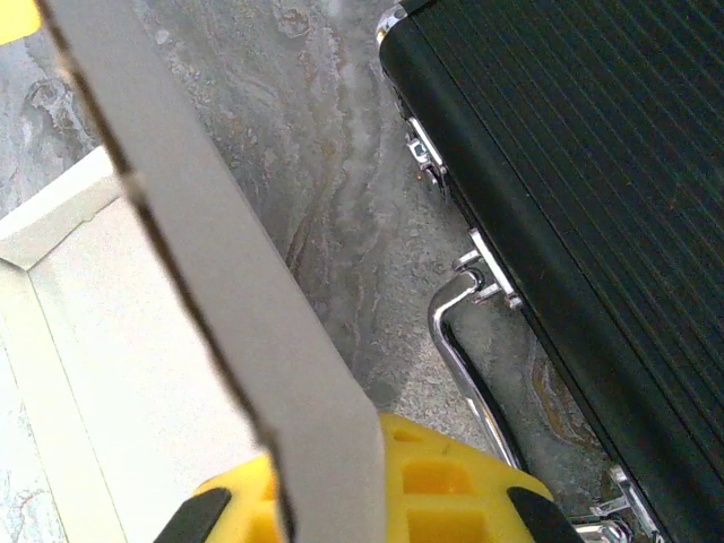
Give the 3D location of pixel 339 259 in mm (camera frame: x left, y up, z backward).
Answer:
(12, 6, -217)

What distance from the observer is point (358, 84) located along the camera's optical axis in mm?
235

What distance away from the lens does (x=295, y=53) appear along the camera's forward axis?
25.0cm

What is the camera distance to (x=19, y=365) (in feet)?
0.712

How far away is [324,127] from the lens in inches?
9.27

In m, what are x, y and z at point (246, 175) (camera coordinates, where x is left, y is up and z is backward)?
(0.065, 0.053, -0.242)

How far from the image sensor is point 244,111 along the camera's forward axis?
252 mm

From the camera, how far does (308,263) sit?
0.222 metres

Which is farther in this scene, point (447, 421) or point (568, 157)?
point (447, 421)

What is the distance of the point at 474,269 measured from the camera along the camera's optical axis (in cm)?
16.8

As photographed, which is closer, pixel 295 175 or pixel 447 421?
pixel 447 421

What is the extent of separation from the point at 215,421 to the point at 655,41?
0.221 m

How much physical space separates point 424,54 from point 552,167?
6.1 cm

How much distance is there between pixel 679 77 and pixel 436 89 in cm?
7.2

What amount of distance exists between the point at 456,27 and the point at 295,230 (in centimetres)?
11.9

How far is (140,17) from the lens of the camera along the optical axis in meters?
0.292

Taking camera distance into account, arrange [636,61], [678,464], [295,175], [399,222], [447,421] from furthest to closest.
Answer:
1. [295,175]
2. [399,222]
3. [447,421]
4. [636,61]
5. [678,464]

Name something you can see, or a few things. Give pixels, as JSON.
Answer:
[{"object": "paper box", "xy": [216, 294]}]
